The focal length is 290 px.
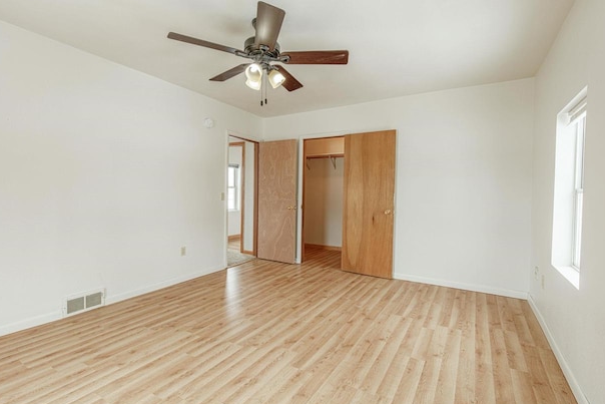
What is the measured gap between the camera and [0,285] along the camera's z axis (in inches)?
92.9

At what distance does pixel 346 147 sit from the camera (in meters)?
4.30

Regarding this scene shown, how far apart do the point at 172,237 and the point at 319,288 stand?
1967 millimetres

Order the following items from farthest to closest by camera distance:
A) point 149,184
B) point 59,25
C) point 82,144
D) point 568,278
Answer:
point 149,184
point 82,144
point 59,25
point 568,278

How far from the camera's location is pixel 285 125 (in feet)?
16.3

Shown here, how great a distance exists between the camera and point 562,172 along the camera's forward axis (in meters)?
2.30

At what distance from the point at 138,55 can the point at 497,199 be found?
4215 millimetres

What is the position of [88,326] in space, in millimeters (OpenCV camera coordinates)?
(-1887, 1096, 2597)

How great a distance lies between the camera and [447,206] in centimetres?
370

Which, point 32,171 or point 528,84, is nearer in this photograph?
point 32,171

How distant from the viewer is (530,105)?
127 inches

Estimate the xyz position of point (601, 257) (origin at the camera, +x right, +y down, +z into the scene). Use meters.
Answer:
(1.52, 0.28, 1.45)

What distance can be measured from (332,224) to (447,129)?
3111mm

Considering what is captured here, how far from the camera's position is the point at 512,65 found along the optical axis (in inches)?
114

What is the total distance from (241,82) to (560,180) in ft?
10.8

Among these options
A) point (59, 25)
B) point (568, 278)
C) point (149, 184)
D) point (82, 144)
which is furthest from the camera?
point (149, 184)

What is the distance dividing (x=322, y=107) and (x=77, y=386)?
13.5ft

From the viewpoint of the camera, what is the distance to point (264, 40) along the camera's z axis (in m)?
1.95

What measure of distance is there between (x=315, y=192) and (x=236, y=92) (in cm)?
306

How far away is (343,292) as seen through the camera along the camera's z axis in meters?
3.52

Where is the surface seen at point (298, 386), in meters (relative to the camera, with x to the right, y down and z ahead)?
(-0.02, 1.14, 1.81)

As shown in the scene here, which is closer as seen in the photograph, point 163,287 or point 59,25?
point 59,25

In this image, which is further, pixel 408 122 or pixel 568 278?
pixel 408 122
